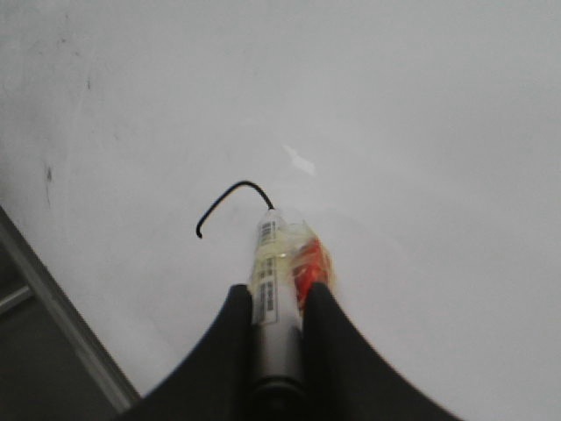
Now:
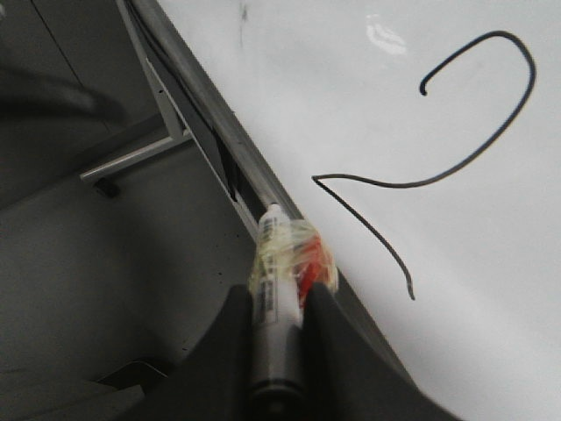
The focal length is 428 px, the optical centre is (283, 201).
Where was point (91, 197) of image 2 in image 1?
out of view
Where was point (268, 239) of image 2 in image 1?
moved
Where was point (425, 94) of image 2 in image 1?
[201, 237]
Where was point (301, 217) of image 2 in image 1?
[117, 369]
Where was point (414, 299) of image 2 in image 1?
out of view
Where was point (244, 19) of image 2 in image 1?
[50, 180]
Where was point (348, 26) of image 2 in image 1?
[135, 182]
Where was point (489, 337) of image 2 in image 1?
out of view
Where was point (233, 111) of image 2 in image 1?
[46, 267]
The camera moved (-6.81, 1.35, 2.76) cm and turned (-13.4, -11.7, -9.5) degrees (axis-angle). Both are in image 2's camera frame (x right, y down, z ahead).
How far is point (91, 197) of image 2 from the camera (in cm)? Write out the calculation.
Same point in image 1: out of view, so can't triangulate
Depth ≈ 132.0 cm
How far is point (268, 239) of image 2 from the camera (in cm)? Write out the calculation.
Same point in image 1: it moved, so can't triangulate
Depth ≈ 13.3 cm
